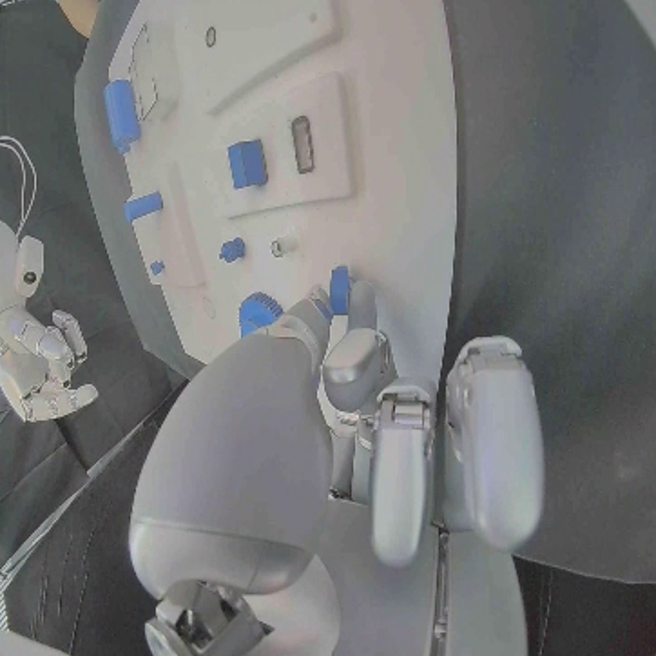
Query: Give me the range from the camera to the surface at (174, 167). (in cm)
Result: From where the picture was taken, the surface at (174, 167) is about 19.1 centimetres away.
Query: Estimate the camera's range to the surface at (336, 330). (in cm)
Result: In camera coordinates, the surface at (336, 330) has a depth of 17.1 centimetres.
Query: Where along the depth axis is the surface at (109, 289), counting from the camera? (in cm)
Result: The picture puts the surface at (109, 289) at a depth of 77.7 centimetres.
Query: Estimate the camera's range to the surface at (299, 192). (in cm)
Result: From the viewpoint of this photo, the surface at (299, 192) is 13.5 centimetres away.
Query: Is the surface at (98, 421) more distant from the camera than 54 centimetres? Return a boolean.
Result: true
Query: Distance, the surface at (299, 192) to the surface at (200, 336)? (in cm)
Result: Between the surface at (299, 192) and the surface at (200, 336), the distance is 24.0 centimetres.
